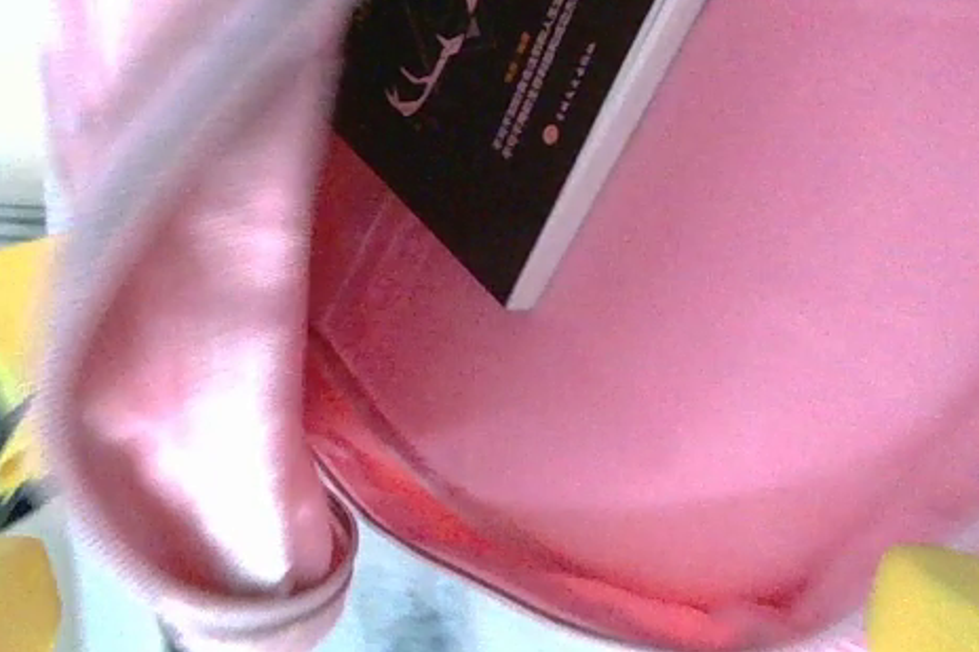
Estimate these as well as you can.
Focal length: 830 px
Straight-line distance, gripper fingertips to the large pink fabric backpack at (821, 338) (cm)?
=> Approx. 14.8 centimetres
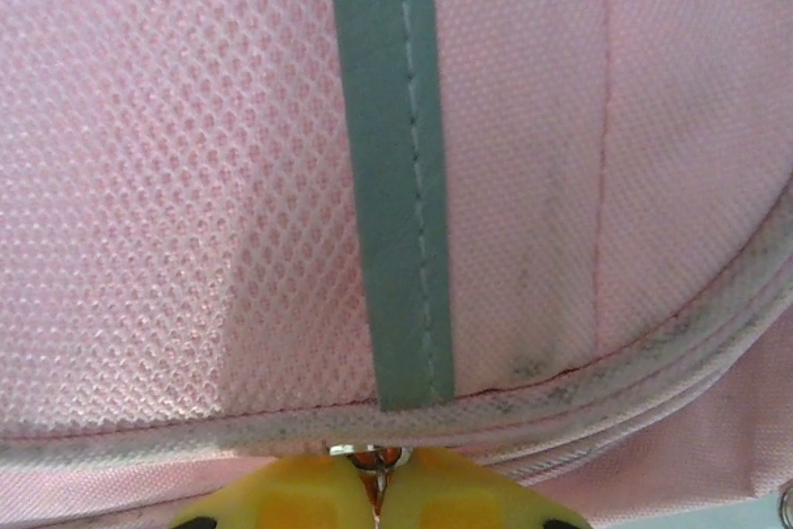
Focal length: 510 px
Straight-line distance, gripper fingertips to the strap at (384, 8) (cm)?
=> Approx. 7.4 centimetres
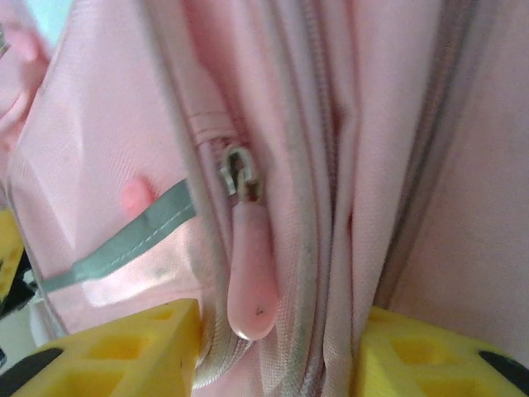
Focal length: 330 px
Straight-line distance, gripper fingertips to the large pink fabric backpack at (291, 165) (cm)?
=> Approx. 4.7 centimetres
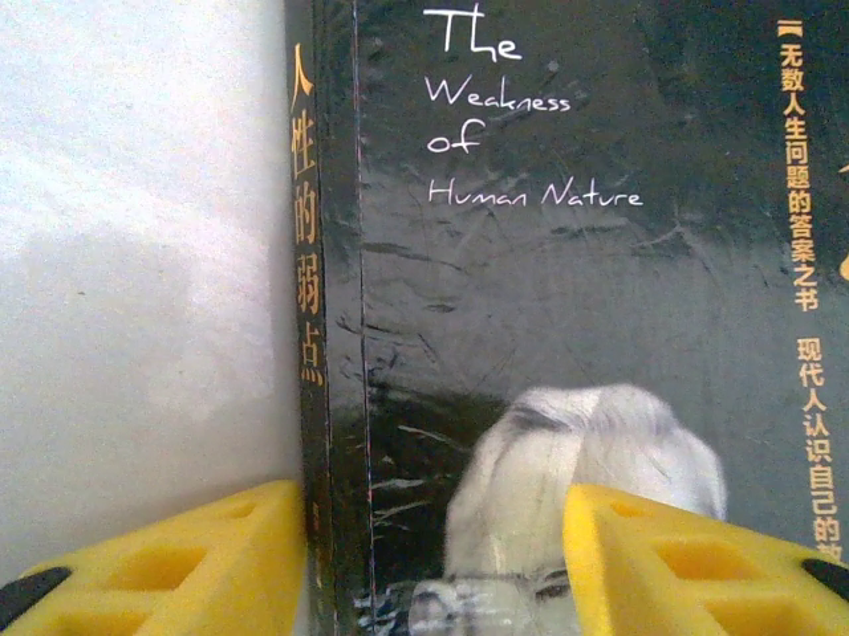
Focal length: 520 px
Straight-line distance, gripper fingertips to the book (cm)?
=> Approx. 5.9 centimetres
